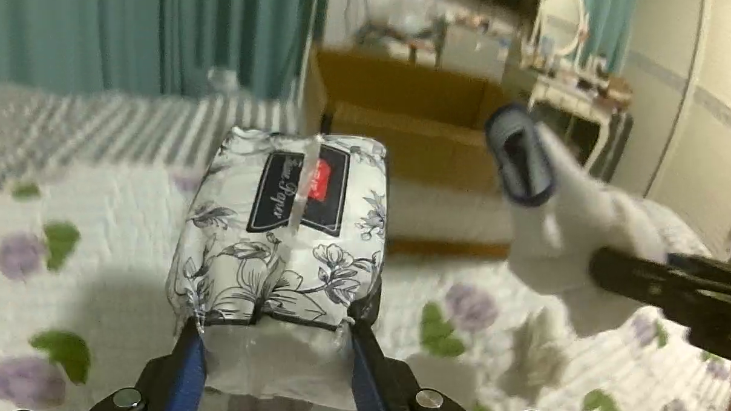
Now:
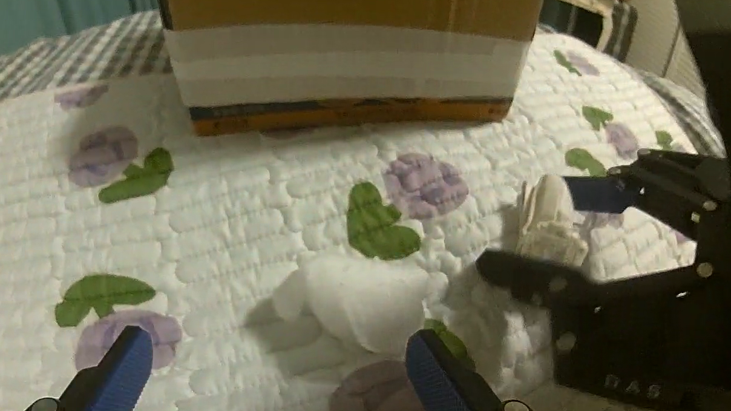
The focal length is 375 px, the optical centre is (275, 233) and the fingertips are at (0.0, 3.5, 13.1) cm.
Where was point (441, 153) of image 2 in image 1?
[482, 283]
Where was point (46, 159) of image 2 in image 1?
[170, 239]
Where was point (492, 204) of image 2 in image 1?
[512, 323]
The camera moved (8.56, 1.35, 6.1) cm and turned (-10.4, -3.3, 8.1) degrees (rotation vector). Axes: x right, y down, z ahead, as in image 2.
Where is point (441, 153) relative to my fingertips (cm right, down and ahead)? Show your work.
Same point in image 1: (482, 283)
Lens distortion: too large to triangulate
Estimated depth ≈ 19.6 cm
Right of the camera ≈ 9.5 cm
Down from the camera ≈ -4.6 cm
Offset = (right, down, depth) − fingertips = (9.5, -4.6, 19.6) − (0.0, 3.5, 13.1) = (9.5, -8.1, 6.5) cm
Between the fingers? no
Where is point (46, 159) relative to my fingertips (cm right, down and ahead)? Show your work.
Same point in image 1: (170, 239)
Lens distortion: too large to triangulate
Estimated depth ≈ 20.7 cm
Right of the camera ≈ -14.9 cm
Down from the camera ≈ -4.8 cm
Offset = (right, down, depth) − fingertips = (-14.9, -4.8, 20.7) − (0.0, 3.5, 13.1) = (-14.9, -8.3, 7.6) cm
Between the fingers? no
